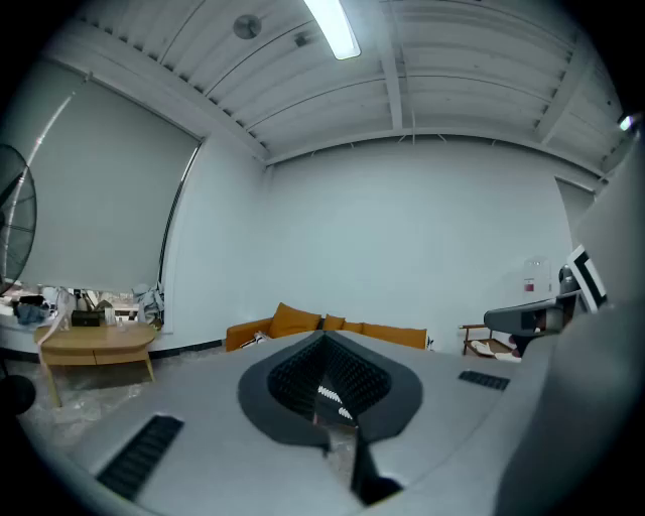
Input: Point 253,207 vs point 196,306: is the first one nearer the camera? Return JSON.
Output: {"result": false}
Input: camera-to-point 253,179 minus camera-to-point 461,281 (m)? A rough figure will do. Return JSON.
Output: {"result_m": 1.0}
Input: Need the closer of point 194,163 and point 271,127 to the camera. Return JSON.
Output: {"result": "point 194,163"}
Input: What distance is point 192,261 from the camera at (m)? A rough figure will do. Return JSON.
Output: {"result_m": 1.4}
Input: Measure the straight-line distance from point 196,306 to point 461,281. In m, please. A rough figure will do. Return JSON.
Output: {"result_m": 2.6}
